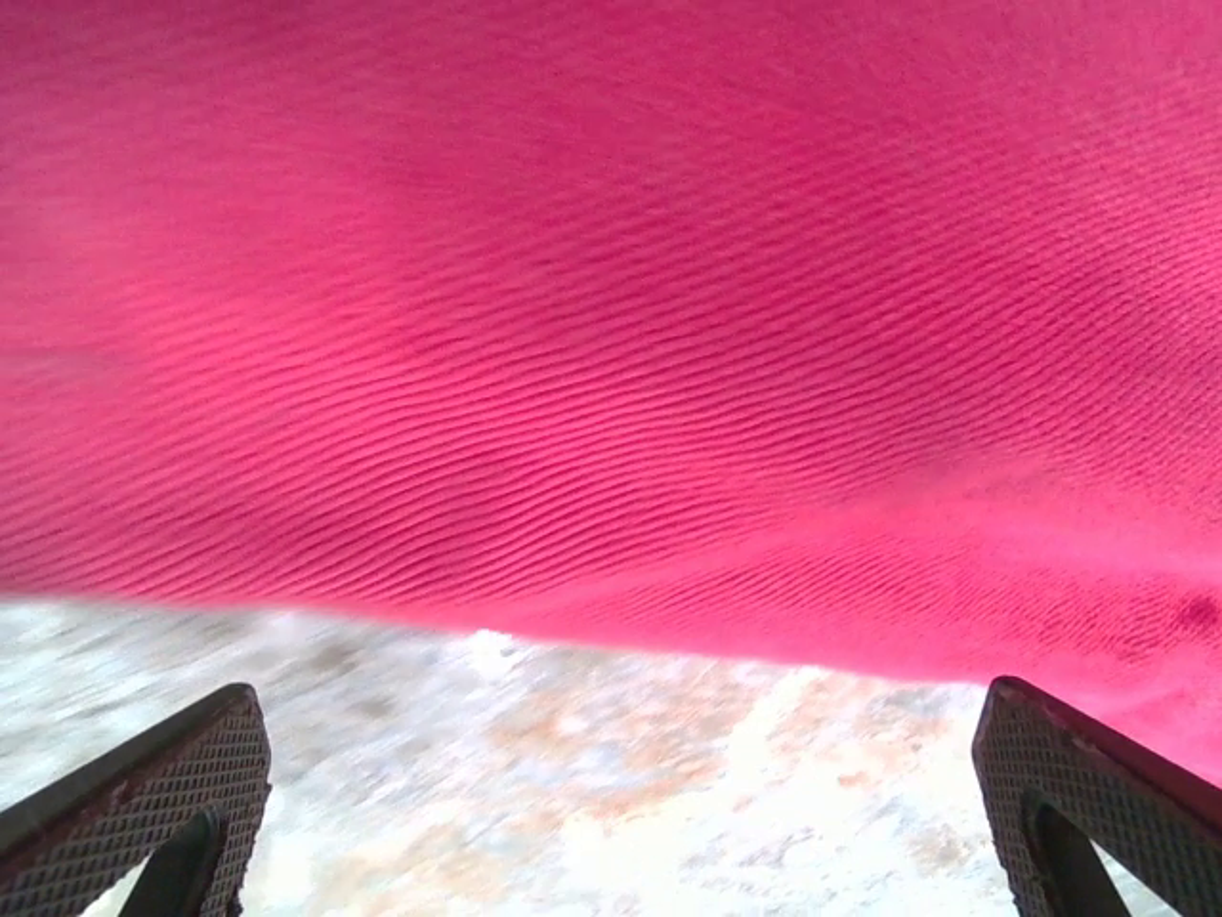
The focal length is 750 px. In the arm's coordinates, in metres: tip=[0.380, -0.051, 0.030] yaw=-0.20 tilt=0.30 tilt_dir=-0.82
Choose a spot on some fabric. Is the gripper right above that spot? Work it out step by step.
Fabric: at (770, 329)
Where the gripper would land: (600, 654)
Error right in the picture: about 0.018 m
Error up in the picture: about 0.049 m
Picture right, in the arm's axes = (cos(yaw), sin(yaw)) = (cos(-0.20), sin(-0.20)) = (0.980, -0.199)
Picture up, in the arm's axes = (-sin(yaw), cos(yaw)) = (0.199, 0.980)
Move = error right * picture right + error up * picture up = 0.018 * (0.980, -0.199) + 0.049 * (0.199, 0.980) = (0.027, 0.044) m
New position = tip + move = (0.380, -0.051) + (0.027, 0.044) = (0.407, -0.007) m
Distance to move = sqrt(0.027^2 + 0.044^2) = 0.052 m
Lined up (within 0.02 m)? 0.052 >= 0.02, so no
